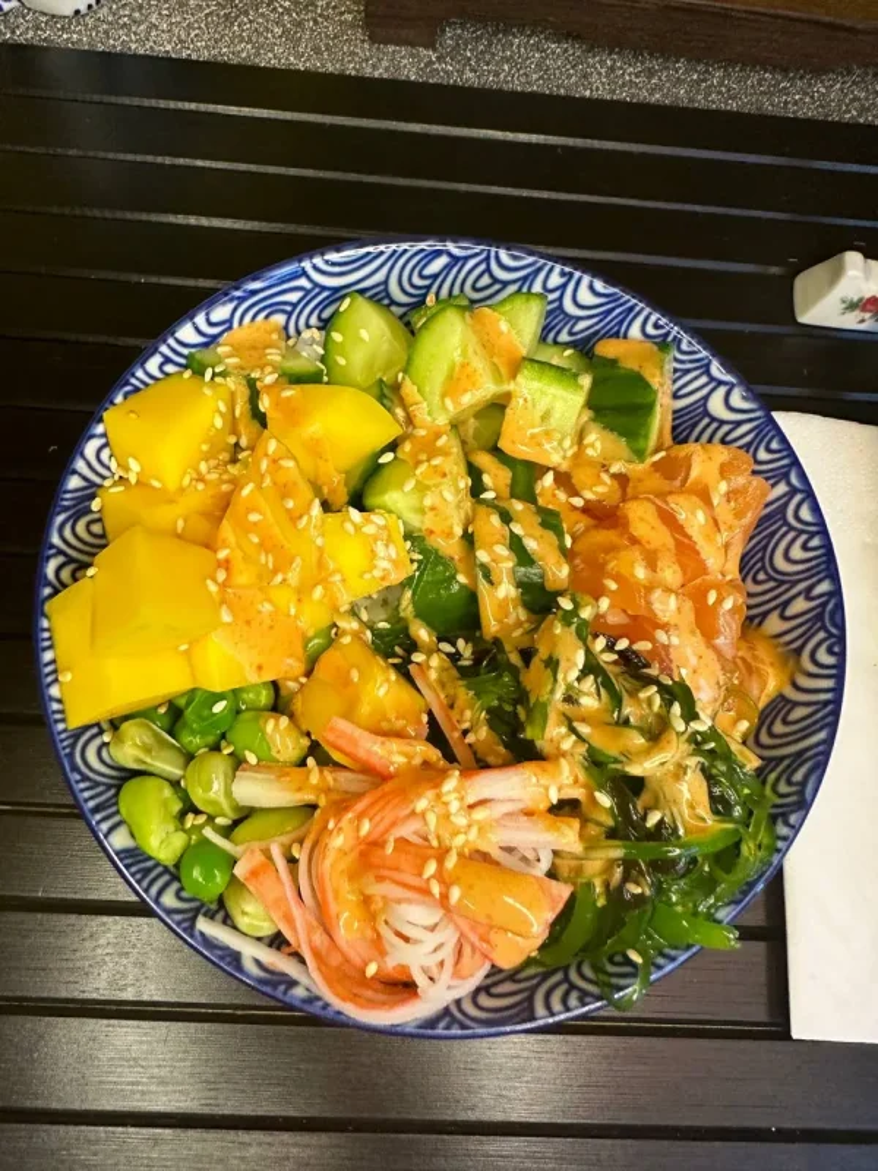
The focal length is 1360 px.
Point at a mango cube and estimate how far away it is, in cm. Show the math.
Location: (106, 672)
Endpoints: (46, 612), (157, 703)
Span in the image = sqrt((157 - 46)^2 + (703 - 612)^2) = 144 px
Physical span: about 2.9 cm
Distance = focal length * physical span / span in the image = 1360 * 2.9 / 144 = 27.4 cm
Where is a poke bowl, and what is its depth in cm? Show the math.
Location: (509, 668)
Endpoints: (100, 410), (779, 861)
Span in the image = sqrt((779 - 100)^2 + (861 - 410)^2) = 815 px
Physical span: about 17.2 cm
Distance = focal length * physical span / span in the image = 1360 * 17.2 / 815 = 28.7 cm
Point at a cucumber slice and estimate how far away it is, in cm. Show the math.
Location: (451, 366)
Endpoints: (441, 311), (461, 417)
Span in the image = sqrt((461 - 441)^2 + (417 - 311)^2) = 108 px
Physical span: about 2.4 cm
Distance = focal length * physical span / span in the image = 1360 * 2.4 / 108 = 30.2 cm
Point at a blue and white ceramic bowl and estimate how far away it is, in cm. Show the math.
Location: (580, 322)
Endpoints: (41, 574), (837, 574)
Span in the image = 837 - 41 = 796 px
Physical span: about 17.7 cm
Distance = focal length * physical span / span in the image = 1360 * 17.7 / 796 = 30.2 cm
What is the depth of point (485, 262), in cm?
30.3
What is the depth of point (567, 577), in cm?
29.6
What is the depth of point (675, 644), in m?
0.290
